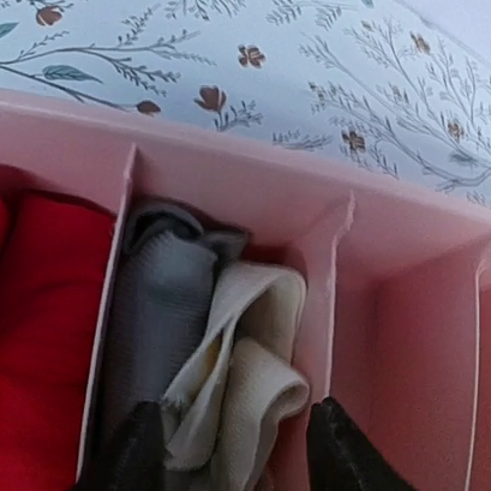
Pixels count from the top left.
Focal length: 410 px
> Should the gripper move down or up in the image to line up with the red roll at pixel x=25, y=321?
up
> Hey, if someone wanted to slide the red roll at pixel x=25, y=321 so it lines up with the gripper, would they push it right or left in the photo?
right
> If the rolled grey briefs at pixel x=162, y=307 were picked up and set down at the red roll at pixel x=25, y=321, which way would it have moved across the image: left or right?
left
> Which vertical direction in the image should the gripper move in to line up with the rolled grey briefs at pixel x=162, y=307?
up
